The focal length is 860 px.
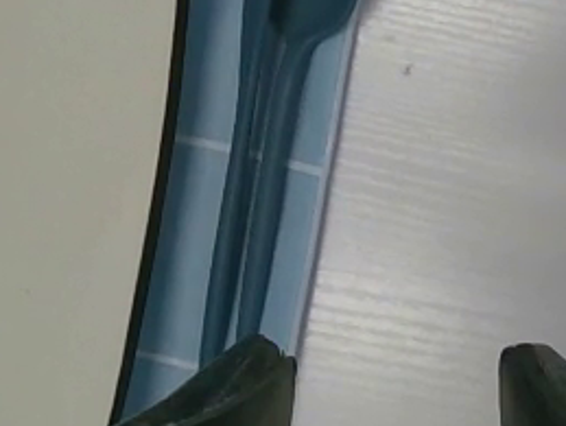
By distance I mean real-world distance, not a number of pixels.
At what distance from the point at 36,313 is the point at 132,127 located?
0.08 metres

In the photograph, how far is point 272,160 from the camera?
0.956ft

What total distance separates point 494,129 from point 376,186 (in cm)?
4.4

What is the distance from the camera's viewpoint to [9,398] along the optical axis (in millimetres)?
336

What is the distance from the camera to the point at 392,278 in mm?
293

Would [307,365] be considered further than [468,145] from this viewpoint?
Yes

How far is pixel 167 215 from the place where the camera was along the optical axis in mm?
311

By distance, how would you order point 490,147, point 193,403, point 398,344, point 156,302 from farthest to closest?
point 156,302 → point 398,344 → point 490,147 → point 193,403

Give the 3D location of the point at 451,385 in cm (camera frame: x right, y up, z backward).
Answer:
(5.9, -6.0, -29.3)

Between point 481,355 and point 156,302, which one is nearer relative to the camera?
point 481,355

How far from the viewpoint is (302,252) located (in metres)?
0.30

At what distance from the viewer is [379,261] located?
11.54 inches

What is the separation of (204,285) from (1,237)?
0.08 meters

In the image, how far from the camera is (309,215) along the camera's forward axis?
29.5 cm

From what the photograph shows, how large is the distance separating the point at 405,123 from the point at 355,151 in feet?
0.06

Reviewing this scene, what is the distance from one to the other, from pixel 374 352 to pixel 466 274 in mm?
44

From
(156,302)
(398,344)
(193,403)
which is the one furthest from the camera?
(156,302)

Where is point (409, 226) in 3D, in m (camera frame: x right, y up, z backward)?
(0.043, -0.004, -0.288)

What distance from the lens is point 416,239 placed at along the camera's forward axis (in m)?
0.29

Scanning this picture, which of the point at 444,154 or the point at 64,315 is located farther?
the point at 64,315

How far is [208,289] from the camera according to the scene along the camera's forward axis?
1.019ft

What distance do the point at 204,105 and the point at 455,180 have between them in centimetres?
8.9

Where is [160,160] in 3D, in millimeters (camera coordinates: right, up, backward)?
(-40, 17, -295)
